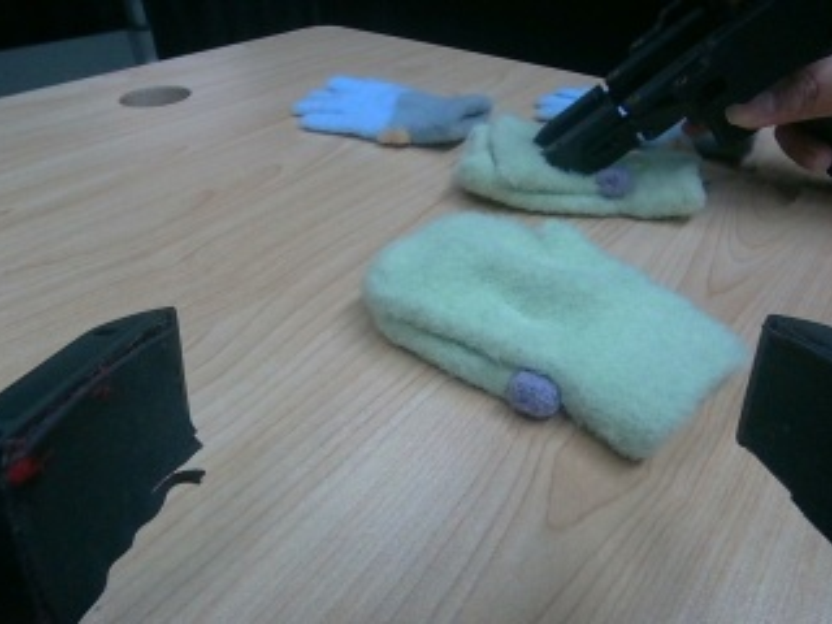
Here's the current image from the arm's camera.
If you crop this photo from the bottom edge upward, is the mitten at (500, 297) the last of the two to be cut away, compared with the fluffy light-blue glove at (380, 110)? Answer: no
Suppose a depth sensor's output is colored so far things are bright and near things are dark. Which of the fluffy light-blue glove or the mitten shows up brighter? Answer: the fluffy light-blue glove
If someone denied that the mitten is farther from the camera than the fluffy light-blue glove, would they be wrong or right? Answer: right
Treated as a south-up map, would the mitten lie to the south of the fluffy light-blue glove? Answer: no
